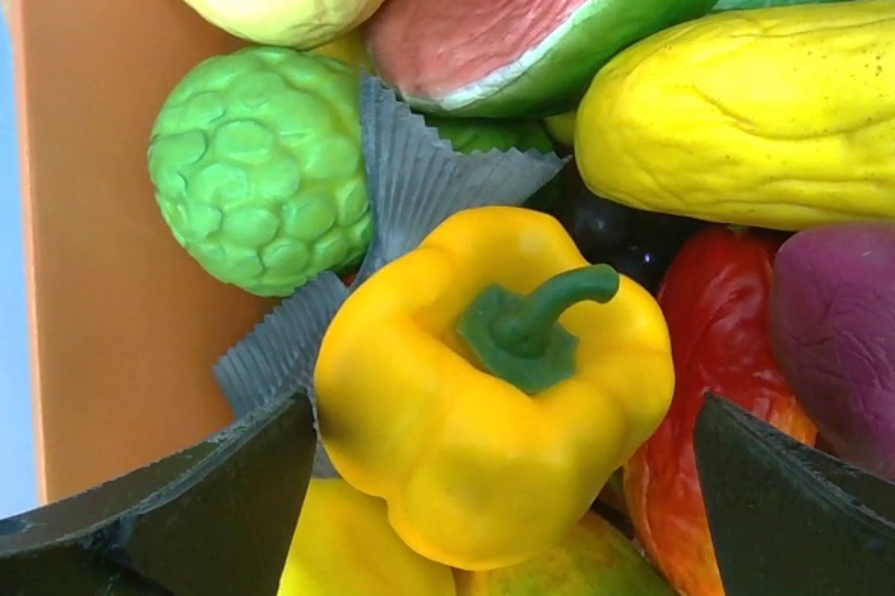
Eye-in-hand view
- The yellow squash at <873, 103>: still ahead of the fingertips after they advance 11 millimetres in the direction they face?
- yes
- aligned with the green bumpy fruit at <260, 164> within 50 millimetres?
- no
- Distance the end effector must still advance to come level with the green bumpy fruit at <260, 164>? Report lengths in mm.
- About 61 millimetres, forward only.
- How far left or right should I steer the arm to line up with the yellow pepper at <461, 416>? Report lengths in mm.
- Roughly 8 millimetres to the left.
- I'd like the distance from the camera to the yellow pepper at <461, 416>. Report lengths in mm.
- Maybe 127 millimetres.
- Sideways adjustment for the yellow squash at <873, 103>? Report lengths in mm.
- 67 millimetres to the right to line up with the yellow squash at <873, 103>.
